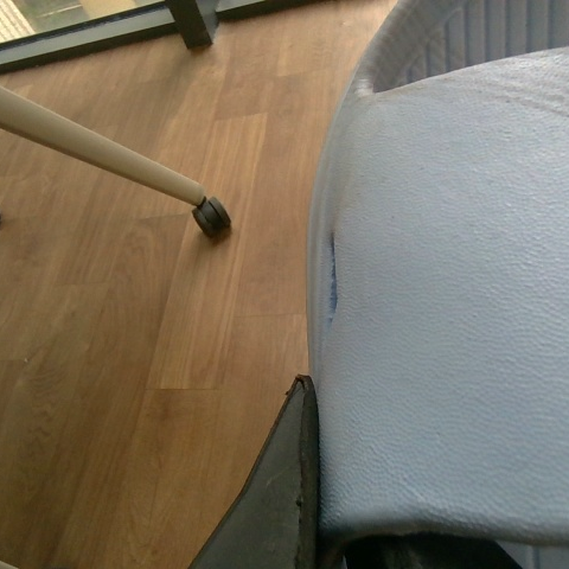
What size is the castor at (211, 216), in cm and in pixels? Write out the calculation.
Physical size ≈ 5.2 cm
Endpoints: (202, 203), (222, 232)
Size in pixels = √((222 − 202)² + (232 − 203)²) = 35 px
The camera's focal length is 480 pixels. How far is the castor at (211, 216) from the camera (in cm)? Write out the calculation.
Depth = focal length × physical size ÷ size in pixels = 480 × 5.2 ÷ 35 = 71.3 cm
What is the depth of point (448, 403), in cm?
6.1
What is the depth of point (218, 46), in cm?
97.5
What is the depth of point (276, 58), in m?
0.89
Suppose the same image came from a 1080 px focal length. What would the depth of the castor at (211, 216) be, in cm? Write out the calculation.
Depth = focal length × physical size ÷ size in pixels = 1080 × 5.2 ÷ 35 = 160.5 cm
